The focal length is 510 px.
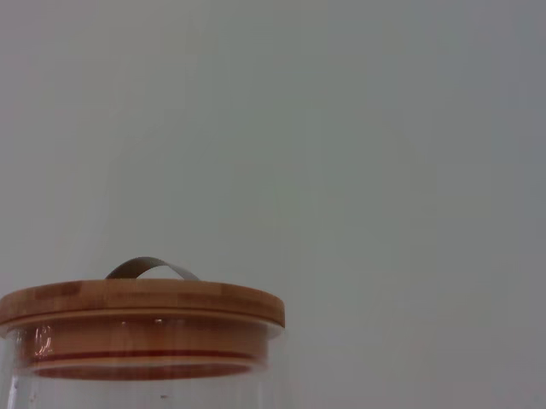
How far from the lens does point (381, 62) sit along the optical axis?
433 mm

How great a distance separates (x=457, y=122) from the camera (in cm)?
40.2

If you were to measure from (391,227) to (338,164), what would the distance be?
6.7 centimetres

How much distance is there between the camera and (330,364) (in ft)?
1.248

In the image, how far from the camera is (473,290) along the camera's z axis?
0.367m

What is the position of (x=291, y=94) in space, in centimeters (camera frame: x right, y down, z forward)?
(1.1, -9.8, 44.8)

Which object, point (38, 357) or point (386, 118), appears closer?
point (38, 357)

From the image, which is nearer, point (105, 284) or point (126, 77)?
point (105, 284)

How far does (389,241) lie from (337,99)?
129 millimetres

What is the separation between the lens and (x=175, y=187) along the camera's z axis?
454 mm

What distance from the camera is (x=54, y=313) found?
0.220 m

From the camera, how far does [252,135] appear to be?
447 mm

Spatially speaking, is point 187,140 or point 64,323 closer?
point 64,323

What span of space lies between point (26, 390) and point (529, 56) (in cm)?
40.1

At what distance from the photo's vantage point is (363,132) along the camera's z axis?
0.421m

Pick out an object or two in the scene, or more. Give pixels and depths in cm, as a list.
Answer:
- metal loop handle [152, 268]: 29.6 cm

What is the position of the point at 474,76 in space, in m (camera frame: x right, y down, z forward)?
(0.153, -0.102, 0.407)

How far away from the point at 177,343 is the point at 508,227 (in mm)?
258
